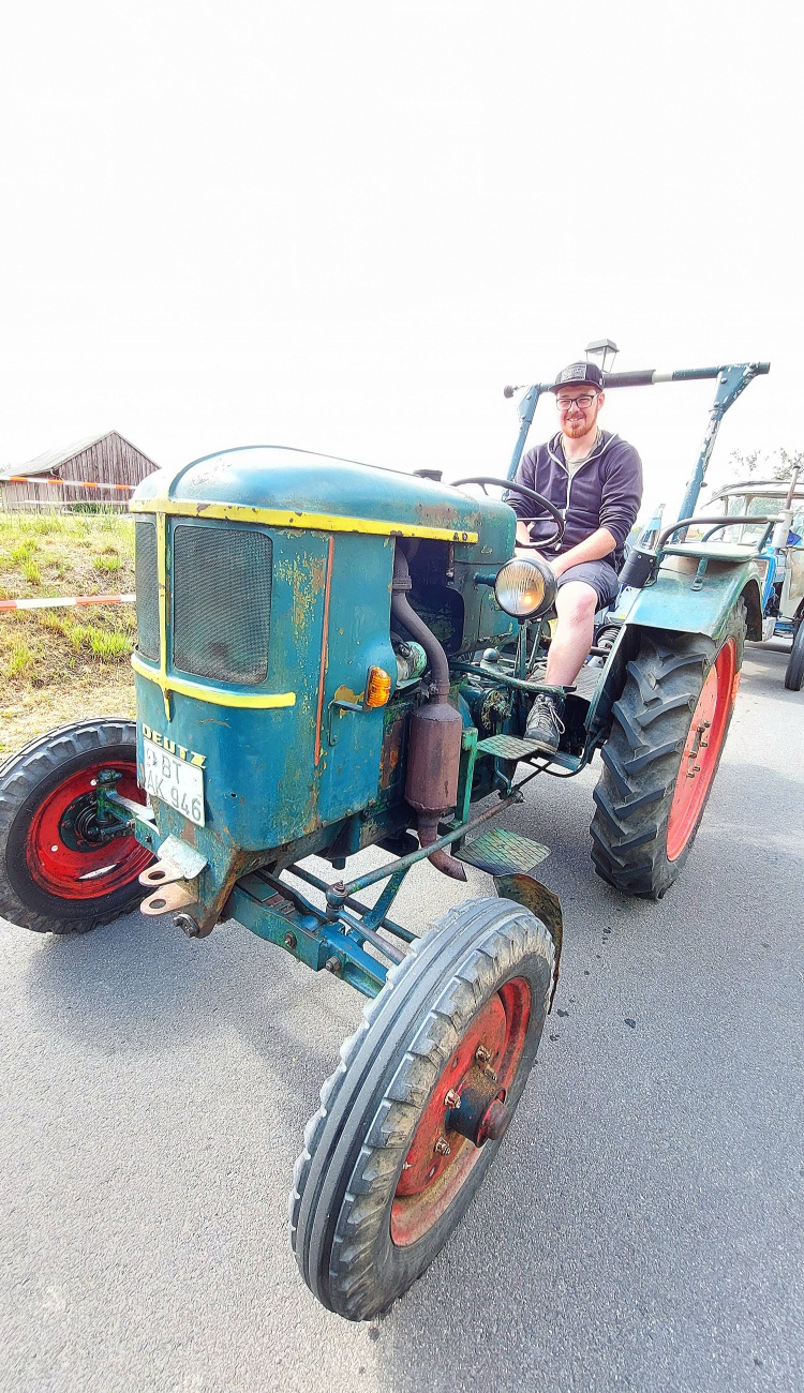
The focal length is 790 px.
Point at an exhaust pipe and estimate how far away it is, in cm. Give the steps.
Position in the image: (429, 732)
Edge pixels: (399, 544), (446, 873)
Size in the image = sqrt((446 - 399)**2 + (873 - 544)**2) = 332 px
True size ~ 74.0 cm
Depth = focal length * true size / size in the image = 790 * 74.0 / 332 = 176.1 cm
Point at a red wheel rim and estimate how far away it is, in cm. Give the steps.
Position in the image: (451, 1169)
Edge pixels: (396, 1244), (519, 976)
Size in the image = sqrt((519 - 396)**2 + (1244 - 976)**2) = 295 px
True size ~ 51.5 cm
Depth = focal length * true size / size in the image = 790 * 51.5 / 295 = 137.9 cm
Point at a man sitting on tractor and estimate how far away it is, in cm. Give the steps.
Position in the image: (586, 535)
Edge pixels: (553, 752), (590, 362)
Size in the image = sqrt((590 - 553)**2 + (752 - 362)**2) = 392 px
True size ~ 134.2 cm
Depth = focal length * true size / size in the image = 790 * 134.2 / 392 = 270.5 cm
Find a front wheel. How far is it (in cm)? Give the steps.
Position in the image: (419, 1108)
Edge pixels: (328, 1308), (511, 903)
Size in the image = sqrt((511 - 328)**2 + (1308 - 903)**2) = 444 px
True size ~ 69.8 cm
Depth = focal length * true size / size in the image = 790 * 69.8 / 444 = 124.2 cm
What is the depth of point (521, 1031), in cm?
154.4
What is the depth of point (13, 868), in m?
1.900
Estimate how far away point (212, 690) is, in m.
1.388
